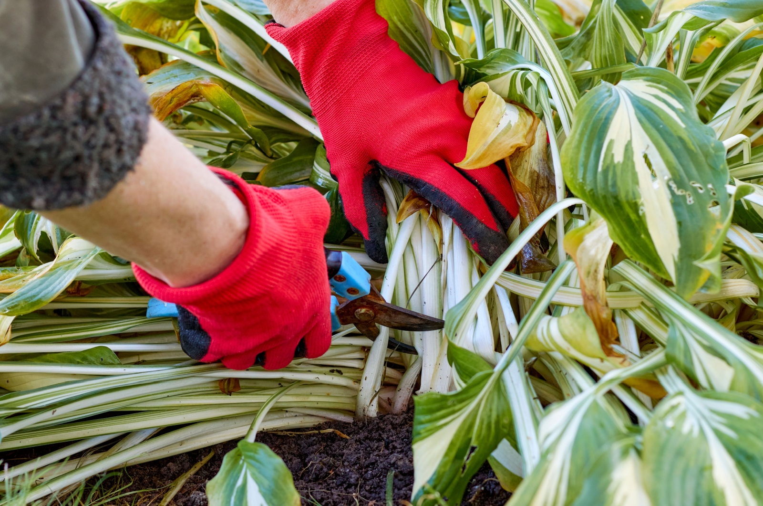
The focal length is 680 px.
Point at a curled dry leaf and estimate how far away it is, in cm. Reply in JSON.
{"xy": [592, 275], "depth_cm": 36.2}
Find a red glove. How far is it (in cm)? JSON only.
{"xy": [261, 284], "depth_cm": 36.9}
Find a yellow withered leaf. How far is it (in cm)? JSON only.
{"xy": [495, 128], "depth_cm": 43.6}
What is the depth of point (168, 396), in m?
0.483
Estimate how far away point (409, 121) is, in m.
0.477
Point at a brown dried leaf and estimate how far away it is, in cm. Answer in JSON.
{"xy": [526, 218], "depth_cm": 47.1}
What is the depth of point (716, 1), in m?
0.442
